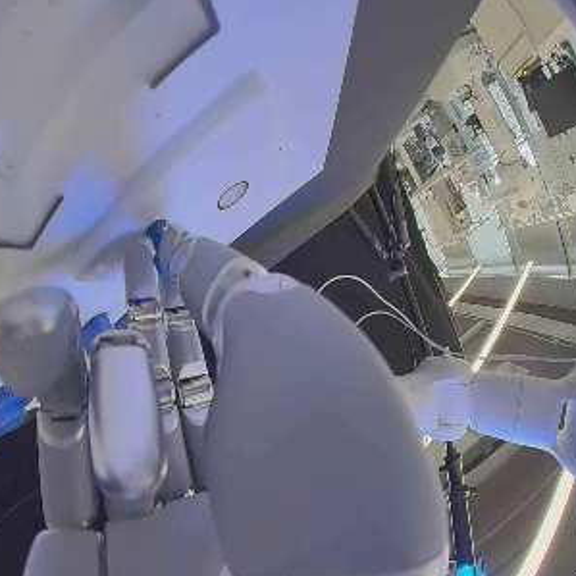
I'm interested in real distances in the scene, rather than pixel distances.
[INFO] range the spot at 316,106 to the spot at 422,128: 146 in
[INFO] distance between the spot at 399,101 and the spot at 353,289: 19 in
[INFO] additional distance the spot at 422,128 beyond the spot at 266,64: 114 in
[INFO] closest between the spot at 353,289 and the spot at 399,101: the spot at 399,101
